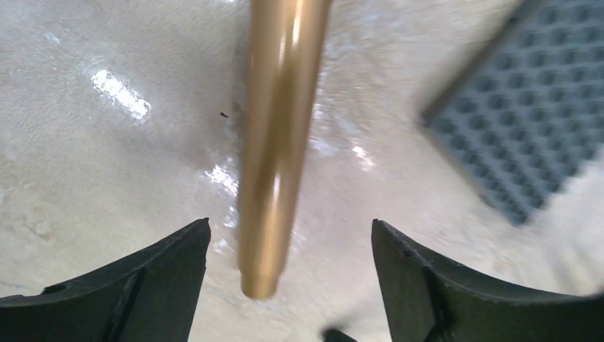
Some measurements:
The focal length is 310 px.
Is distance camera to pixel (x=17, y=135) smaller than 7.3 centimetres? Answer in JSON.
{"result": false}
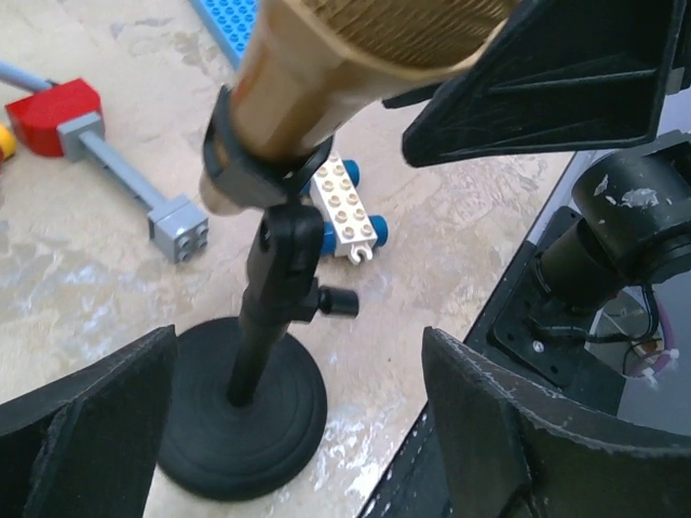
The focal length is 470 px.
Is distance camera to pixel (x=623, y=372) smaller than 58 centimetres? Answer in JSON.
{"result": true}
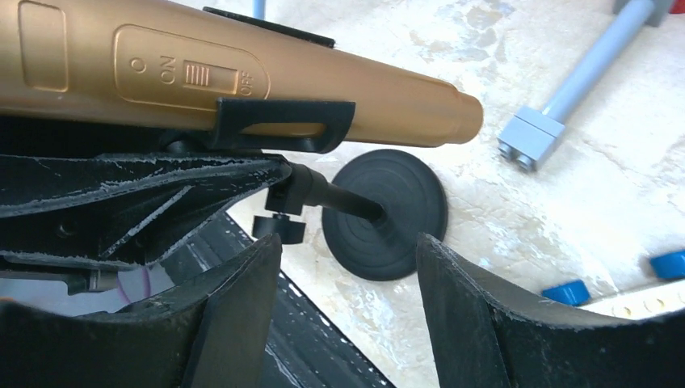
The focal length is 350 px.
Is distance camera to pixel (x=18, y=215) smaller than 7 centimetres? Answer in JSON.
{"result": false}
